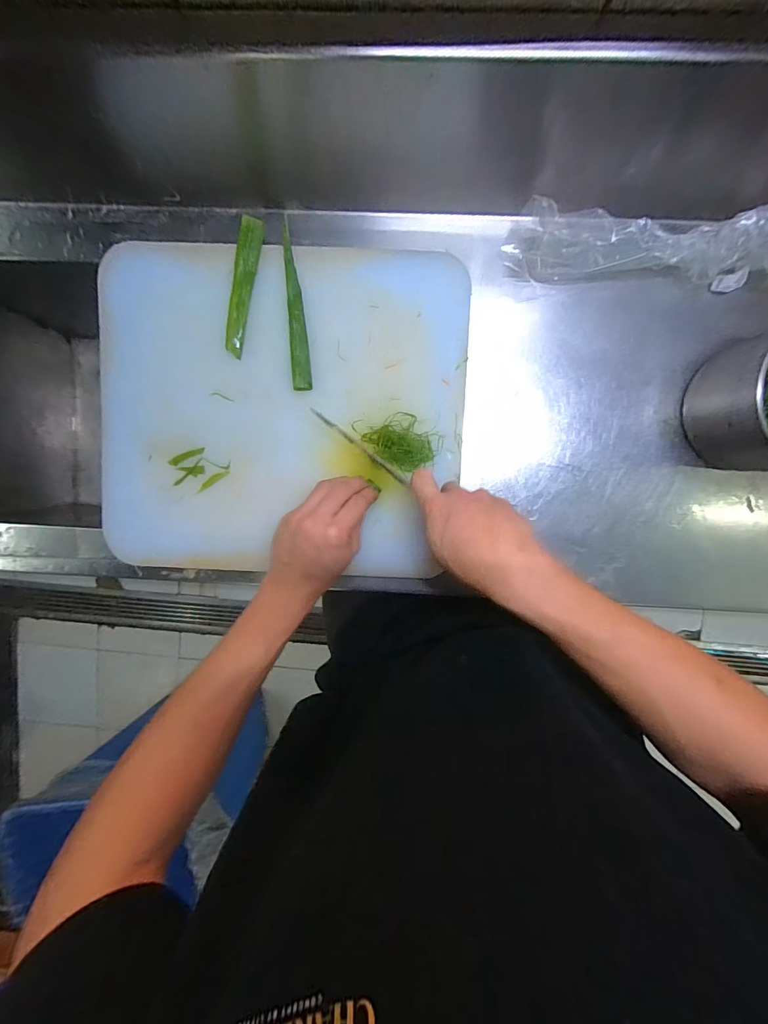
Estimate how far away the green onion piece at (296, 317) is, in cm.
40.0
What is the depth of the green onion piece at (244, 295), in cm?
40.1
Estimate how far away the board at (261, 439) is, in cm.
41.3
